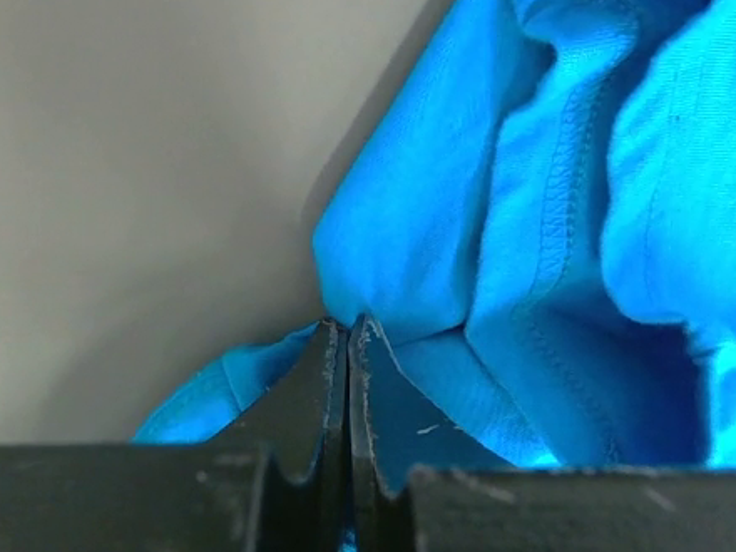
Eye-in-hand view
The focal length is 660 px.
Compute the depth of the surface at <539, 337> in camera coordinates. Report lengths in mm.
Close to 161 mm.
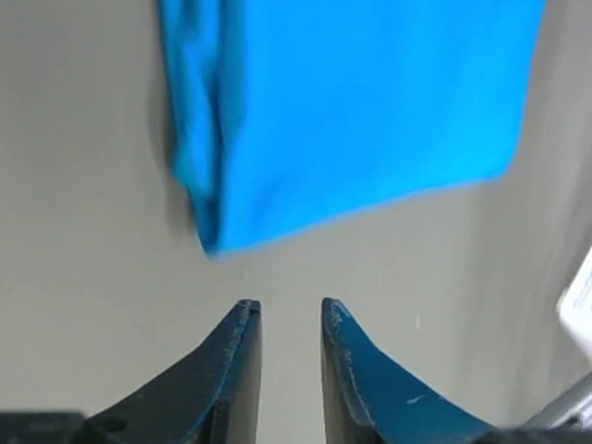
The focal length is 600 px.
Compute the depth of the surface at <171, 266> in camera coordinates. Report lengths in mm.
Close to 266 mm.
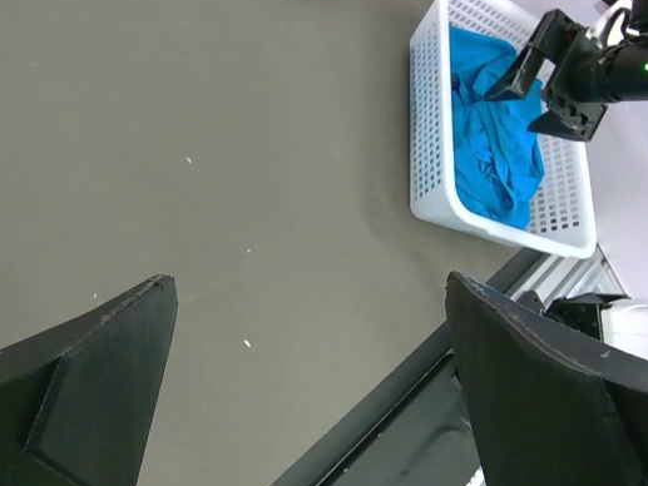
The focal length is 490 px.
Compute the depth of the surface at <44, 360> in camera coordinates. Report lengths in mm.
Close to 81 mm.
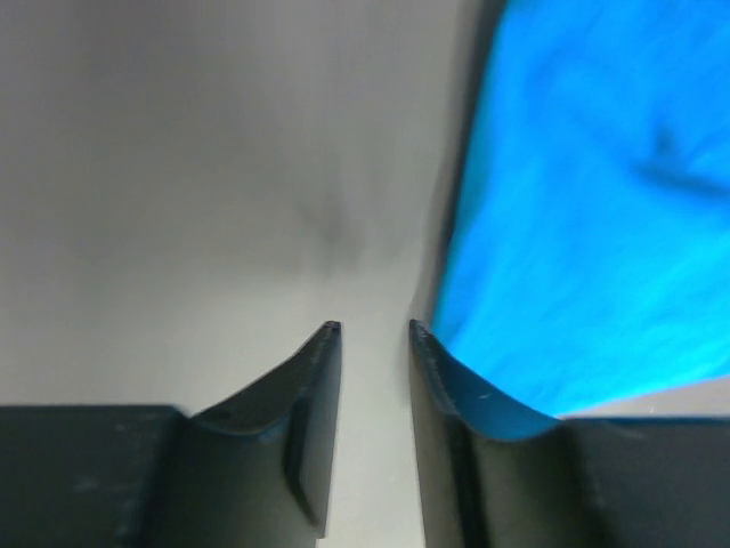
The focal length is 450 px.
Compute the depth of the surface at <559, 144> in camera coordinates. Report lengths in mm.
Close to 153 mm.
